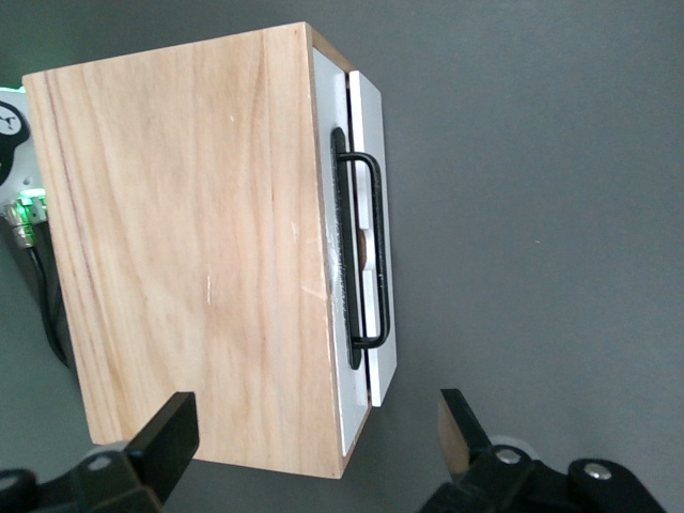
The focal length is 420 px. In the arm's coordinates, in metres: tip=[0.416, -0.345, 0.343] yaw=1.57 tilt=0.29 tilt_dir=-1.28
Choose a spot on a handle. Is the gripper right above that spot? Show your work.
Handle: at (382, 257)
Spot straight below the gripper: (416, 264)
Error right in the picture ≈ -0.017 m
Error up in the picture ≈ 0.029 m
Picture right, in the arm's axes = (cos(yaw), sin(yaw)) = (cos(1.57), sin(1.57)) = (0.001, 1.000)
Picture up, in the arm's axes = (-sin(yaw), cos(yaw)) = (-1.000, 0.001)
Move = error right * picture right + error up * picture up = -0.017 * (0.001, 1.000) + 0.029 * (-1.000, 0.001) = (-0.029, -0.017) m
New position = tip + move = (0.416, -0.345) + (-0.029, -0.017) = (0.387, -0.362) m
Distance to move = sqrt((-0.029)^2 + (-0.017)^2) = 0.034 m
Lined up (within 0.02 m)? 0.034 >= 0.02, so no
